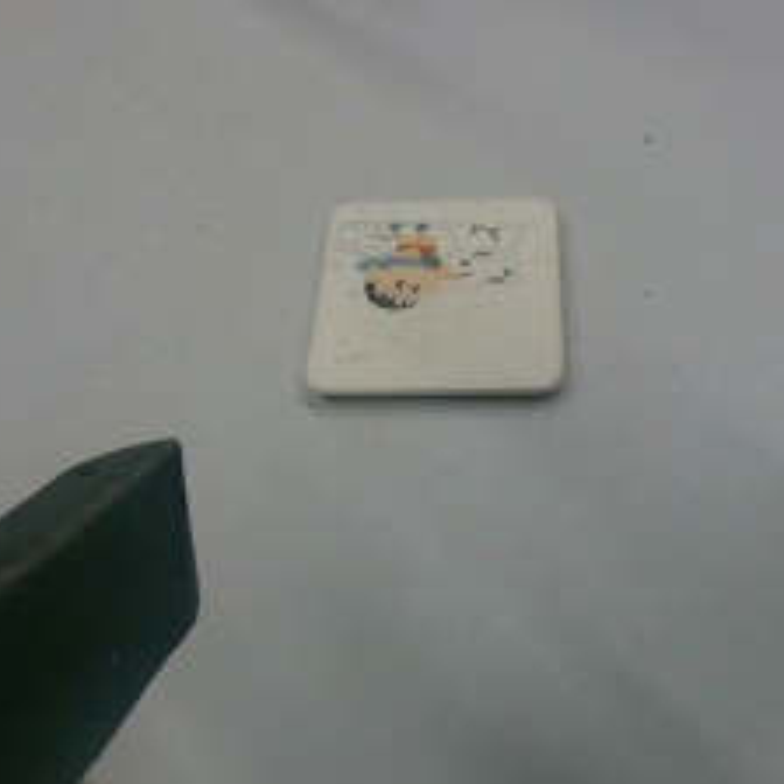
Query: How wide is the tile, so I know how far to open the claw? Write numbers in words.
Result: Six centimetres
